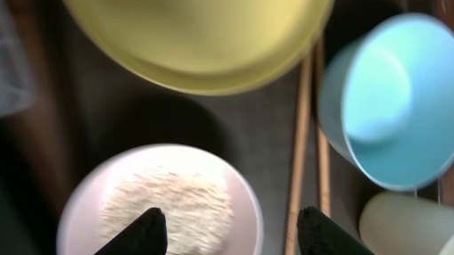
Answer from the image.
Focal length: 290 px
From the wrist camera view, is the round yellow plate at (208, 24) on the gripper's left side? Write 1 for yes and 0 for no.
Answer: 1
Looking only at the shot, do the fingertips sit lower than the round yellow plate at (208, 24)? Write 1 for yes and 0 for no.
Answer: 1
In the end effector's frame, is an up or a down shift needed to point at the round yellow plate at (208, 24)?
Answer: up
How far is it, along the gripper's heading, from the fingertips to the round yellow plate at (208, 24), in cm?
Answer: 15.0 cm
